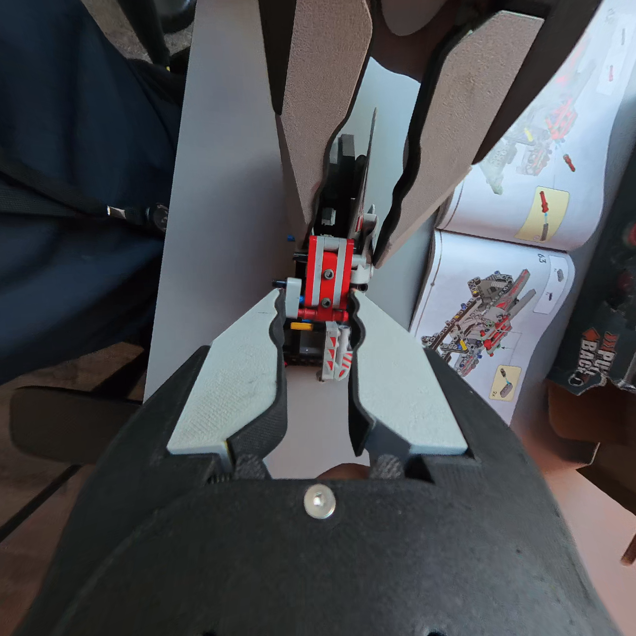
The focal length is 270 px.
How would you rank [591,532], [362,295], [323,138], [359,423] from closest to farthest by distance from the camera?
1. [359,423]
2. [323,138]
3. [362,295]
4. [591,532]

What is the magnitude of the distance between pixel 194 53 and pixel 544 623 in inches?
12.28

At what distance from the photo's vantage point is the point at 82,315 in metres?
0.242

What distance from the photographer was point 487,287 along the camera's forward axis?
0.767 ft

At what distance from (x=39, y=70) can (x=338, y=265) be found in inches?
9.48

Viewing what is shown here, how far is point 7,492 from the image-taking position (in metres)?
1.122

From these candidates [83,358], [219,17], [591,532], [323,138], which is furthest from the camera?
[83,358]

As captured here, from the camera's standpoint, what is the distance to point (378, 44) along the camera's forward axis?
0.119 m

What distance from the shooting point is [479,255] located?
0.748ft

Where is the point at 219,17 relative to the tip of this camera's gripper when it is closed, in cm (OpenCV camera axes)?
(-7.1, -20.4, 4.0)

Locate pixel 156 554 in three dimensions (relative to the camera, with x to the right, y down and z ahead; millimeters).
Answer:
(-26, 38, 43)

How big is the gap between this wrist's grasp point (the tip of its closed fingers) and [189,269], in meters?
0.138

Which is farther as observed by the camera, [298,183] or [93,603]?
[298,183]

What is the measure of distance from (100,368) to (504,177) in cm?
135.4

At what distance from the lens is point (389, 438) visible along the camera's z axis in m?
0.066

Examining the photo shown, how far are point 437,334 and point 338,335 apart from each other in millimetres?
128

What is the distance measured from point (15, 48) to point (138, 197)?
106 mm

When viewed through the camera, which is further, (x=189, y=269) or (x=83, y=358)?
(x=83, y=358)

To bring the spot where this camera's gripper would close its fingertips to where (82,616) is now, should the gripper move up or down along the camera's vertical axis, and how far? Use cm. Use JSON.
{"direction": "down", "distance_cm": 5.6}

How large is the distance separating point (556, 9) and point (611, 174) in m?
0.242

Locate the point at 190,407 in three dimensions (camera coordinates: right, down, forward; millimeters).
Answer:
(-34, 24, 72)

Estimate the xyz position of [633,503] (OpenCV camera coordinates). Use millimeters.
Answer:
(286, 168, 242)

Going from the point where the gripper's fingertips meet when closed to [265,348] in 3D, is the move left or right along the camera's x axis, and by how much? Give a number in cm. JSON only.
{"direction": "left", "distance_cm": 1.8}

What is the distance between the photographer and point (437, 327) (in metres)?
0.250

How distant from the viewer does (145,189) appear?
0.262 metres

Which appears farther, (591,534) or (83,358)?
(83,358)

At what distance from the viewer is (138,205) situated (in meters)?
0.257
